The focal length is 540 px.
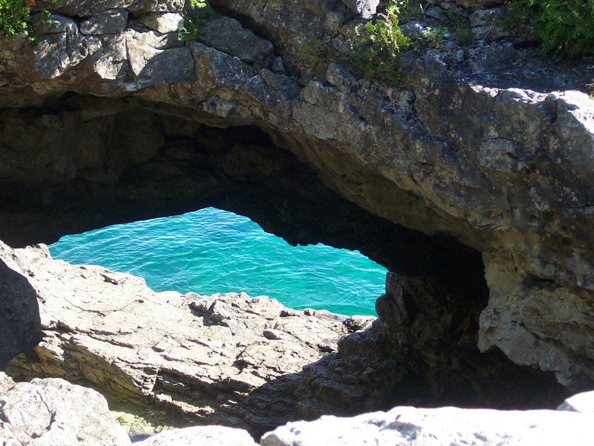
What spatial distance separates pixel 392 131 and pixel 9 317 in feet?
18.3

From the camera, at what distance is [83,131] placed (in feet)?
27.5

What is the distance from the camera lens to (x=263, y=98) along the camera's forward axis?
6.19 metres

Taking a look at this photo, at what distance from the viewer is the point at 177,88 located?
6.38 m

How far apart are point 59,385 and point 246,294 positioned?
8472 mm

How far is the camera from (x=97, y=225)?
959 centimetres

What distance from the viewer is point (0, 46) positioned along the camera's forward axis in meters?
5.62

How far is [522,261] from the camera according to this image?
5.74 meters

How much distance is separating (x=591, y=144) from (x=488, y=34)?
5.56 ft

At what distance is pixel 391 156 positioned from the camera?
18.9ft

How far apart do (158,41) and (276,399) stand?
6.24m

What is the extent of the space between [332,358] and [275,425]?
6.22ft

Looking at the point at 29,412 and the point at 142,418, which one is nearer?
the point at 29,412

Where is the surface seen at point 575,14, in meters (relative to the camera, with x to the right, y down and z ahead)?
(2.52, -1.88, 4.91)

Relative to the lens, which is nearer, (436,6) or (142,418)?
(436,6)

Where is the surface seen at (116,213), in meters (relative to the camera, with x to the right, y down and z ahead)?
(-3.25, -0.17, 9.72)

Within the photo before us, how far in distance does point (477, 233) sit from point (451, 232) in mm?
747

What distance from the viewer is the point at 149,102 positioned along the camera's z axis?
305 inches

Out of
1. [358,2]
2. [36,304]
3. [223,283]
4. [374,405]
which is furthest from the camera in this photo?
[223,283]

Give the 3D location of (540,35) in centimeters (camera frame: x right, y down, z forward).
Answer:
(234, -180, 521)

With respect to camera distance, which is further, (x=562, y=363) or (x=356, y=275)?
(x=356, y=275)

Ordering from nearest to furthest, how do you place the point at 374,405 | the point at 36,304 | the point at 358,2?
the point at 358,2
the point at 36,304
the point at 374,405

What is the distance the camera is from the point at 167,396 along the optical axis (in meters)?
9.50
